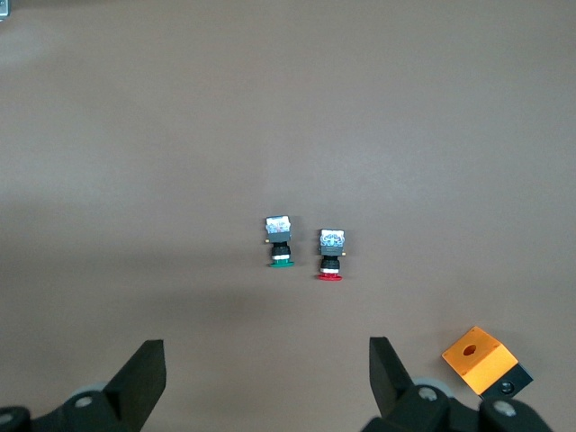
Tell me the sideways offset of the orange block seen at (479, 359) relative to the end effector. Use cm. No need to be exact. Answer: Right by 27 centimetres
By how much should the gripper move forward to bring its tips level with the orange block seen at (479, 359)? Use cm. No need to be exact. Answer: ~29 centimetres
